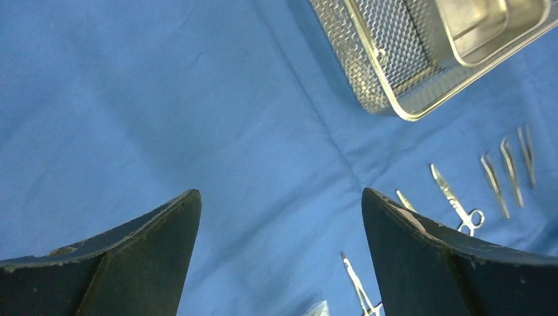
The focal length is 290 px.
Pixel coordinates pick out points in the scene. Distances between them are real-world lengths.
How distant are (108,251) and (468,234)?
1.523 feet

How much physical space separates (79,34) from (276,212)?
251 mm

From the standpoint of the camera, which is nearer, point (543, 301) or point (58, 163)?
point (543, 301)

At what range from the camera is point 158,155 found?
277 millimetres

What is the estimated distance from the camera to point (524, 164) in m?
0.424

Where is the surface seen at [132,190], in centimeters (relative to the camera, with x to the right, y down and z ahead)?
(-14.5, 3.1, 27.3)

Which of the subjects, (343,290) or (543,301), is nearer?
(543,301)

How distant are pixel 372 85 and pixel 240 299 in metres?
0.268

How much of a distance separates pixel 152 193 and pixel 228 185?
2.90 inches

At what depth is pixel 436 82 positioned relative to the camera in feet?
1.075

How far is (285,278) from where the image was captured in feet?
1.075

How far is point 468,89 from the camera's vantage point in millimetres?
379

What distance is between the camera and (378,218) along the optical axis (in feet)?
0.394

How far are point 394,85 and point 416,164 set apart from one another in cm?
10.6

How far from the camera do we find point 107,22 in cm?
25.2

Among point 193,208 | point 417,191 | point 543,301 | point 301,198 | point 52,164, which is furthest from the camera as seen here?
point 417,191

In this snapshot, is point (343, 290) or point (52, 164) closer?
point (52, 164)

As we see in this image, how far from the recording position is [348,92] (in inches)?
12.96

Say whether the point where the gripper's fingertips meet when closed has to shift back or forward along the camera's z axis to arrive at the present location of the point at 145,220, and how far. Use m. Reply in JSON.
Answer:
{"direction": "back", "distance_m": 0.050}

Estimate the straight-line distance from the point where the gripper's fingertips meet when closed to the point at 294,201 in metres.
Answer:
0.176

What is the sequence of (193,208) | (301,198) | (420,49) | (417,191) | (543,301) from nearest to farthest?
(543,301)
(193,208)
(301,198)
(420,49)
(417,191)

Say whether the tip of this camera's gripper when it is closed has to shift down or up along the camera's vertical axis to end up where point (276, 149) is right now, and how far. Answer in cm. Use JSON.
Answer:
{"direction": "up", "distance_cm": 2.8}

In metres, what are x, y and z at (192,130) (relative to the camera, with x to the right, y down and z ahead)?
(-0.091, -0.029, 0.283)

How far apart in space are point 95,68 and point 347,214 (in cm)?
30.1

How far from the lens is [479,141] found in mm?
394

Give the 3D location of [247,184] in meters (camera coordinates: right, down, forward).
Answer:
(-0.039, 0.028, 0.305)

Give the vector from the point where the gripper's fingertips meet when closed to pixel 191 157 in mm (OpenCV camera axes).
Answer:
(-90, -20, 137)
